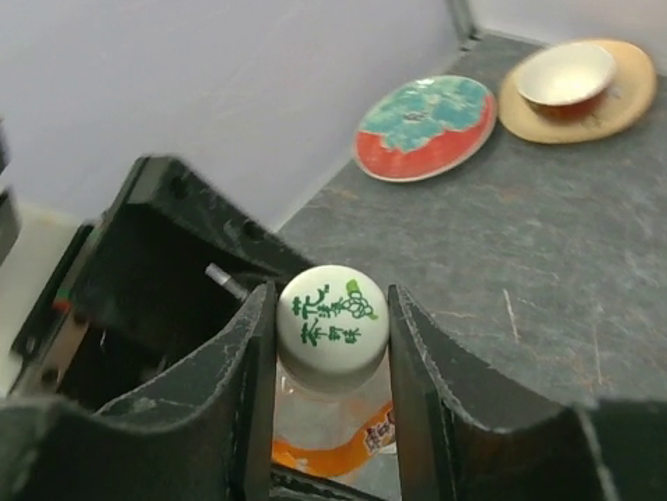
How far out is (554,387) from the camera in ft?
1.76

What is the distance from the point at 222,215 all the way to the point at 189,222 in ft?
0.05

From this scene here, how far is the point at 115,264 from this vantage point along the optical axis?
0.19 metres

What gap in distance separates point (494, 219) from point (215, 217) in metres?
0.54

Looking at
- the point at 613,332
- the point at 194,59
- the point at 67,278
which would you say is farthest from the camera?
the point at 194,59

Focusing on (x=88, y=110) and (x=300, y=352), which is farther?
(x=88, y=110)

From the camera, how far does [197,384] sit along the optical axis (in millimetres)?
82

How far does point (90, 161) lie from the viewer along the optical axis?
0.70m

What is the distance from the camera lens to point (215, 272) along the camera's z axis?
0.22 metres

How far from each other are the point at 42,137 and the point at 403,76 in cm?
58.0

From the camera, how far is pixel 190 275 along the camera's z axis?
214 millimetres

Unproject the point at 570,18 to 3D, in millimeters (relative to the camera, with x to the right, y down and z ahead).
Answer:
(350, -343, 780)

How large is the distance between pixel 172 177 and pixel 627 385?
48.3 centimetres

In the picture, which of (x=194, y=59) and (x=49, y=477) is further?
(x=194, y=59)

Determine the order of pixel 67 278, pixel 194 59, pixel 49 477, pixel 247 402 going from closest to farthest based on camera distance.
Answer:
pixel 49 477, pixel 247 402, pixel 67 278, pixel 194 59

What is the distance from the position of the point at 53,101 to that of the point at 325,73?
0.39 meters

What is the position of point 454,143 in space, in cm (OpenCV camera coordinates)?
(17.2, -15.4, 76.9)

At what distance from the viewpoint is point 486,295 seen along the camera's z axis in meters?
0.63

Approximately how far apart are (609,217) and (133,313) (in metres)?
0.57

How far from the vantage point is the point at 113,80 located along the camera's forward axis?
0.67 m

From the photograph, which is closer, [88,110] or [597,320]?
[597,320]

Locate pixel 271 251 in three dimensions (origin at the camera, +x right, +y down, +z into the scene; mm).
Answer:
(-24, 0, 211)

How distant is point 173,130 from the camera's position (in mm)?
747
